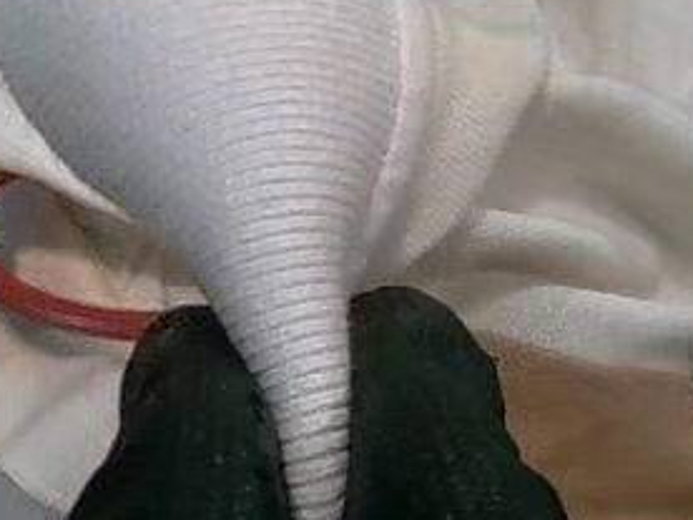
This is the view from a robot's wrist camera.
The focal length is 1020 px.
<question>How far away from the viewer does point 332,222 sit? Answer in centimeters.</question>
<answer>8.1cm</answer>
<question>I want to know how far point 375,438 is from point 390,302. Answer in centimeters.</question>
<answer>1.3cm</answer>
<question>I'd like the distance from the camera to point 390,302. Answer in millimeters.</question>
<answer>79mm</answer>
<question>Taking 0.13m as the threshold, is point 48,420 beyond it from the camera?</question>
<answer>yes</answer>
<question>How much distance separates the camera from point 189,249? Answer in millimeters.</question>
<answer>81mm</answer>
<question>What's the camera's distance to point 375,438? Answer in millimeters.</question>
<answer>70mm</answer>
